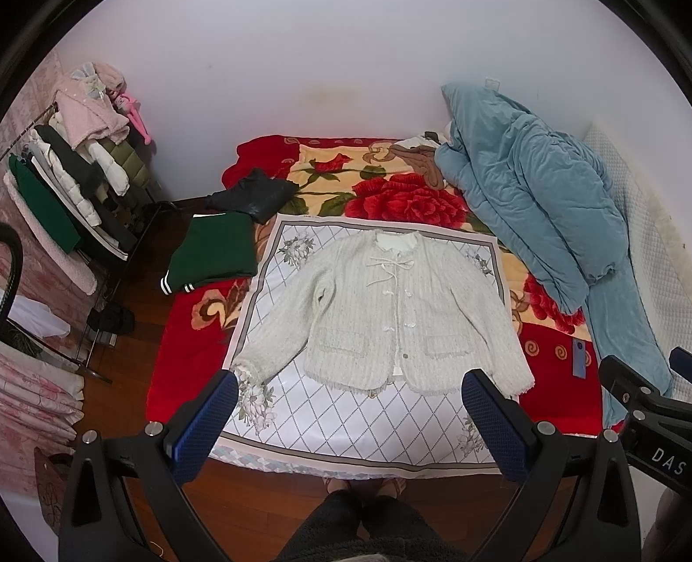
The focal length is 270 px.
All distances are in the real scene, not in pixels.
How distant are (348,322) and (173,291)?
2.000 feet

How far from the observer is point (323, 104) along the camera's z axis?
3.786 ft

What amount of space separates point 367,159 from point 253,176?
21.24 inches

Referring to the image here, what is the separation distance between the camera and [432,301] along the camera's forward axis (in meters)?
0.784

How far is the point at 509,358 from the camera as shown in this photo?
66.6 cm

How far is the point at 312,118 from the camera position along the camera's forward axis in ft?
4.033

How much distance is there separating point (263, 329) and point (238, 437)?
1.060ft

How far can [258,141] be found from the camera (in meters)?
1.298

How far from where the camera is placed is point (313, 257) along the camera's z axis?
34.34 inches

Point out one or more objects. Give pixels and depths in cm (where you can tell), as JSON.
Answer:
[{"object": "folded green garment", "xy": [216, 253], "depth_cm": 83.3}, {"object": "cream tweed jacket", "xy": [382, 314], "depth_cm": 76.6}, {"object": "clothes rack", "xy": [71, 183]}, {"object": "white diamond-patterned cloth", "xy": [360, 415], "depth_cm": 61.5}, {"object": "red floral blanket", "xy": [185, 345], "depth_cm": 71.8}, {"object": "blue quilt", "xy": [536, 200], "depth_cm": 78.0}]

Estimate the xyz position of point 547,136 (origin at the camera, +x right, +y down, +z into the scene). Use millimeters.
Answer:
(777, -574, 707)

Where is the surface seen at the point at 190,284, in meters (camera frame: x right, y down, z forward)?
(-0.522, 0.010, 0.797)

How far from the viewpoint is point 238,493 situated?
79.2 centimetres

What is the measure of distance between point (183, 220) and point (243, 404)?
1.454m

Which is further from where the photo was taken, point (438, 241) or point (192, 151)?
point (192, 151)

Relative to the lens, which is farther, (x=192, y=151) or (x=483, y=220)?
(x=192, y=151)

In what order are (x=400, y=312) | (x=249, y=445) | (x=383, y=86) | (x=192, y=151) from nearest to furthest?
(x=249, y=445) < (x=400, y=312) < (x=383, y=86) < (x=192, y=151)

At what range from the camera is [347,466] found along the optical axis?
1.852ft
